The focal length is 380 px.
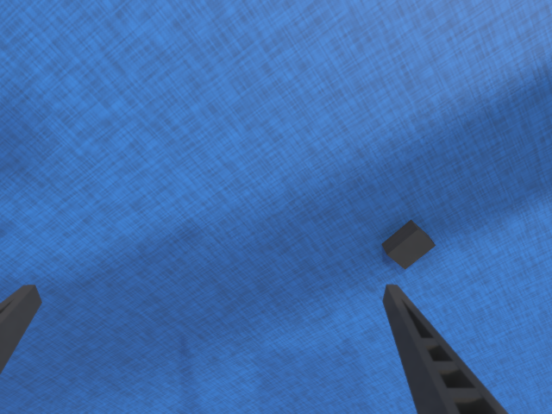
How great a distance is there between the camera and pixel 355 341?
0.28 metres

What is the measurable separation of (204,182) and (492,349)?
247 mm

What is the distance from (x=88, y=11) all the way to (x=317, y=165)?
0.13 metres

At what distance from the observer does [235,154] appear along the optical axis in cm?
20.1

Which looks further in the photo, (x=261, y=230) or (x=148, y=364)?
(x=148, y=364)

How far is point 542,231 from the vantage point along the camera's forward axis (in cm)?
23.5

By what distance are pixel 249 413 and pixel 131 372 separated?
10.1cm

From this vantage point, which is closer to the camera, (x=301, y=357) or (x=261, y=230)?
(x=261, y=230)

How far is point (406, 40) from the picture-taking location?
17.8cm

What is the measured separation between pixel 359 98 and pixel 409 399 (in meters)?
0.25

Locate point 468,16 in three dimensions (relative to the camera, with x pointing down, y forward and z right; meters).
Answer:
(-0.087, 0.174, 0.088)

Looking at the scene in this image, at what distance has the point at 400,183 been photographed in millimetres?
214

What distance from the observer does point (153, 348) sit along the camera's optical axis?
268mm

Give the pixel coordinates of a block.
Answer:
(408,244)

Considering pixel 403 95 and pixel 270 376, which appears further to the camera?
pixel 270 376

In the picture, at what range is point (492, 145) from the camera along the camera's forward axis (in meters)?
0.21

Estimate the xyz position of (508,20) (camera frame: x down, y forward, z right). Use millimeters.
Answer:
(-86, 176, 107)

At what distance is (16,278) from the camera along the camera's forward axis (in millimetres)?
233
